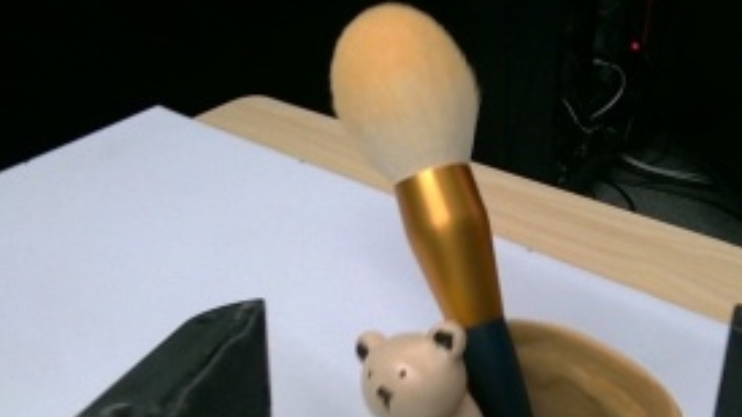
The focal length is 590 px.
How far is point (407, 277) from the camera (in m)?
0.331
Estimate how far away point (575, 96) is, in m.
1.449
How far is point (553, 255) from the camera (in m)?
0.369
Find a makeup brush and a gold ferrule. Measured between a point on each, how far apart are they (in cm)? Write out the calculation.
Makeup brush: pixel (404, 96), depth: about 15.7 cm
Gold ferrule: pixel (437, 193), depth: about 16.3 cm
Difference across the image: about 2.7 cm
Depth difference = 16.3 - 15.7 = 0.6 cm
Straight-line distance = sqrt(difference across the image^2 + depth difference^2) = sqrt(2.7^2 + 0.6^2) = 2.8 cm
